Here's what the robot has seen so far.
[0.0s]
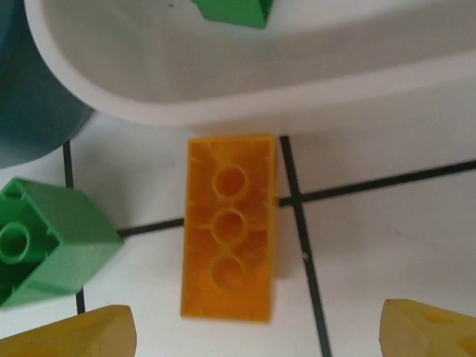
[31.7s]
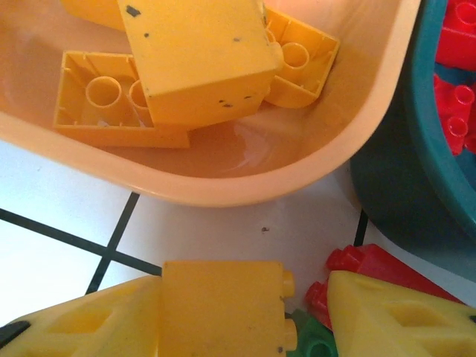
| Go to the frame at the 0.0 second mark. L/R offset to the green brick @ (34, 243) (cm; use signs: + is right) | -7 |
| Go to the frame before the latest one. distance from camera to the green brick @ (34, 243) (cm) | 13 |
